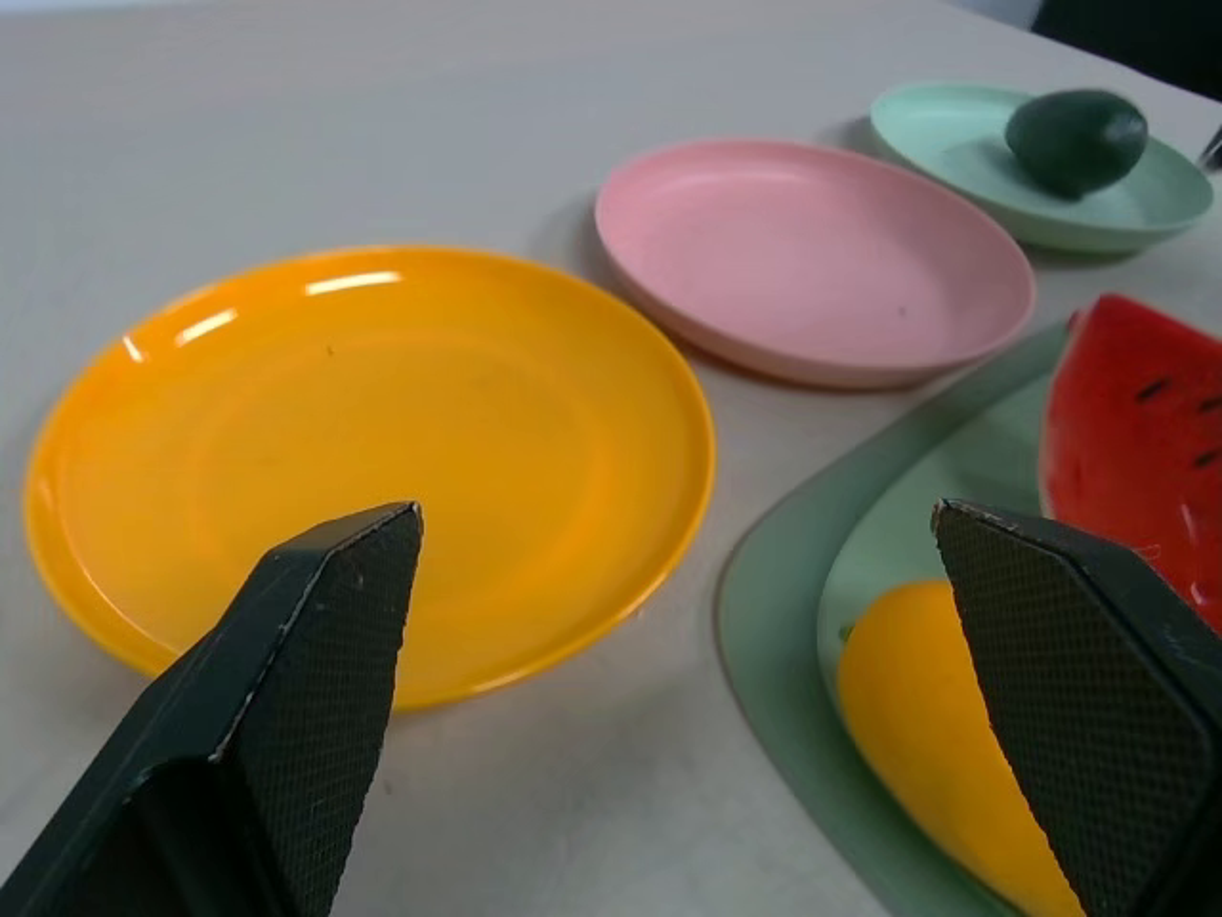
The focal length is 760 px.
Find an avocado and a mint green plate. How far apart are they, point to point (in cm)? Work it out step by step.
Avocado: pixel (1075, 138), depth ≈ 41.1 cm
Mint green plate: pixel (953, 142), depth ≈ 46.5 cm
Offset across the image ≈ 4.8 cm
Depth offset = 46.5 − 41.1 = 5.4 cm
Straight-line distance = √(offset across the image² + depth offset²) = √(4.8² + 5.4²) = 7.2 cm
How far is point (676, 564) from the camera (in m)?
0.21
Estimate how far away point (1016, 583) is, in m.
0.08
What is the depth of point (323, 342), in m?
0.28
